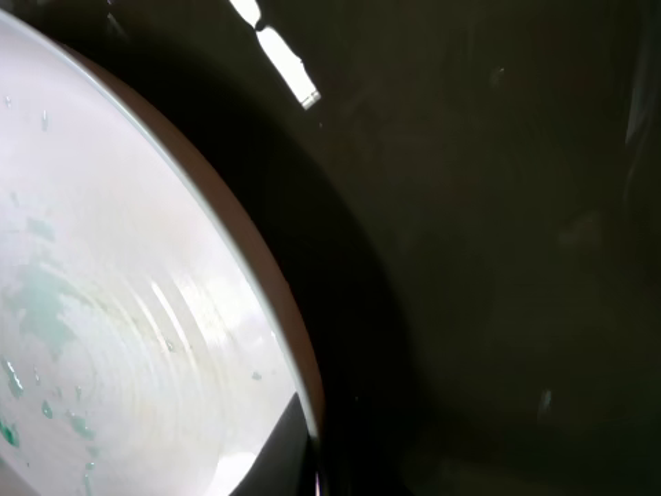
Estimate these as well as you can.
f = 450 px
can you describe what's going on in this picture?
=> a round, pale dish with wet-looking drops and greenish patches on it fills the left side of the view. the rest is a dark, shiny surface with a few bright reflections, and a dark pointed shape, probably part of the gripper, comes in at the bottom edge.
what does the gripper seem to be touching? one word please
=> dish
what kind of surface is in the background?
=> a dark, glossy surface
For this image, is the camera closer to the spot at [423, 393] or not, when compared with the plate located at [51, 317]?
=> yes
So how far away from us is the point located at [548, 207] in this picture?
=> Roughly 7.2 centimeters.
